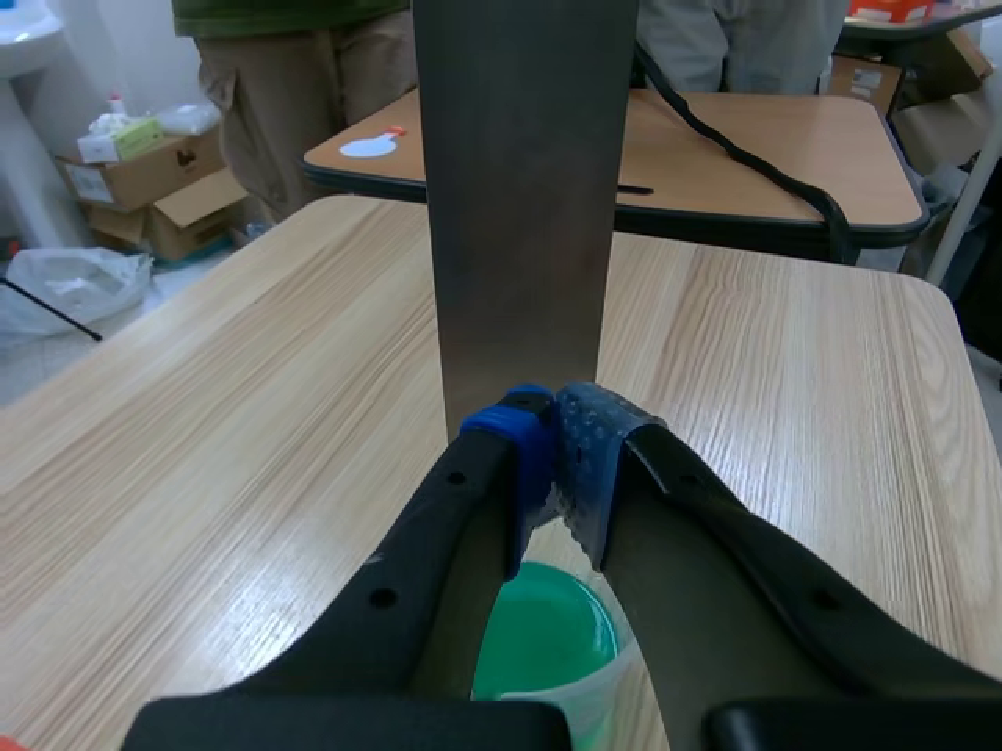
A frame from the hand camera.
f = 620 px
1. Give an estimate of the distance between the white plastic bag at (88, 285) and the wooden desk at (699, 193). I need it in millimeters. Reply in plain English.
I'd say 1705 millimeters.
